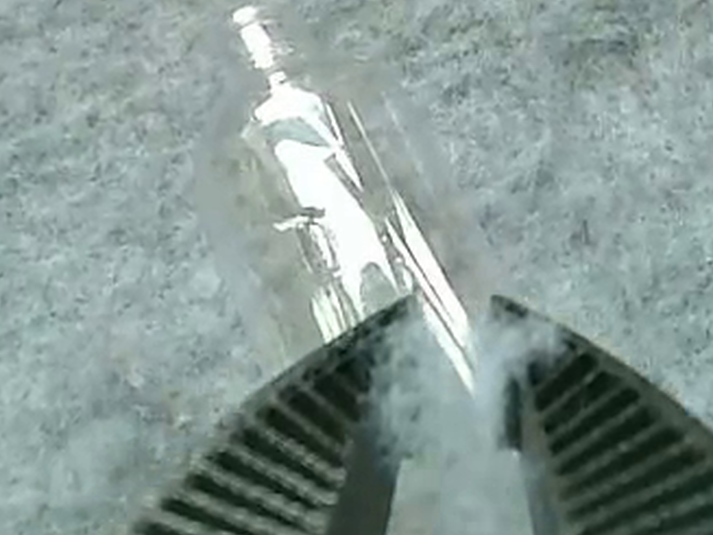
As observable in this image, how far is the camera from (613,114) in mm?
189

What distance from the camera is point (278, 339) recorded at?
0.19m

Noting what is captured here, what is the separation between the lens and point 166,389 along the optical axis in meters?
0.19

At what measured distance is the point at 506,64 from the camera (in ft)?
0.65

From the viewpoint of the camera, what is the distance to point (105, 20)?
223 mm

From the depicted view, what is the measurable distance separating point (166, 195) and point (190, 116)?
18mm

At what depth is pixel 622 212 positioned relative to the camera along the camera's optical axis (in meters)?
0.18

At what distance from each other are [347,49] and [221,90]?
0.092ft

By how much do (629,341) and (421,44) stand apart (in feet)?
0.25

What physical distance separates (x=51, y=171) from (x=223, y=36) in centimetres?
4.5

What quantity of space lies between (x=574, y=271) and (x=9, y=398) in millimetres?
107

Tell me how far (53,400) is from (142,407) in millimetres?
17

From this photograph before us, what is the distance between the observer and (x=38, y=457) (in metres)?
0.19

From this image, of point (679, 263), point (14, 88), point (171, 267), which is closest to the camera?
point (679, 263)

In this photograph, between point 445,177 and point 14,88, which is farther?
point 14,88

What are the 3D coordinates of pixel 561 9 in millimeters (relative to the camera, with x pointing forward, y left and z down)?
(199, -43, -54)

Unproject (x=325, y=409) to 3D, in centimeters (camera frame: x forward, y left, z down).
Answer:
(10.9, 0.3, 1.5)

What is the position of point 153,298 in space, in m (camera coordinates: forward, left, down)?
(0.197, 0.038, 0.006)

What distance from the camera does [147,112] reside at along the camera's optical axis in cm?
21.2

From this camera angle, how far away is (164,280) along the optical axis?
19.8cm

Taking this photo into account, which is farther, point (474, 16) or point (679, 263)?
point (474, 16)

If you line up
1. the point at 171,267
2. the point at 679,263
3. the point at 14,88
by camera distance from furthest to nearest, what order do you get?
1. the point at 14,88
2. the point at 171,267
3. the point at 679,263

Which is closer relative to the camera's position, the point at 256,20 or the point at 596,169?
the point at 596,169
